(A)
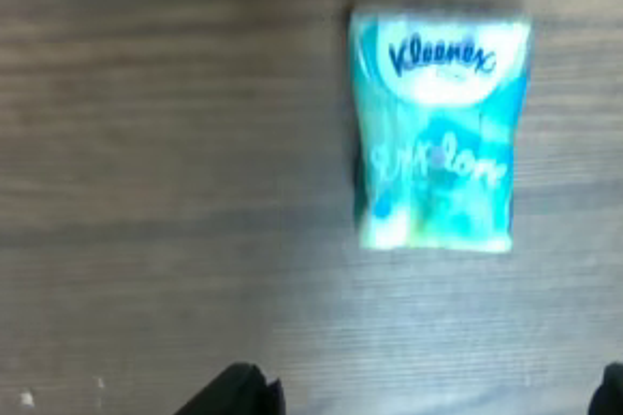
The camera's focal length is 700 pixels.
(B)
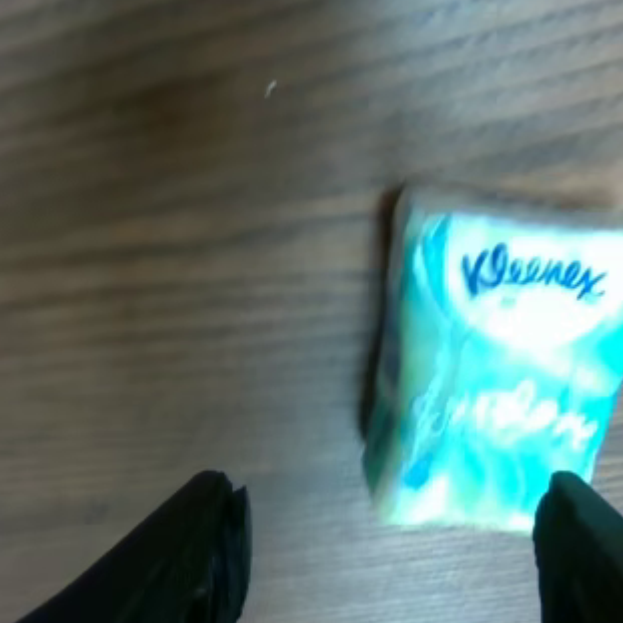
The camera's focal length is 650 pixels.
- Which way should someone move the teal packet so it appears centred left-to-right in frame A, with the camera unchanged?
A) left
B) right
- A)
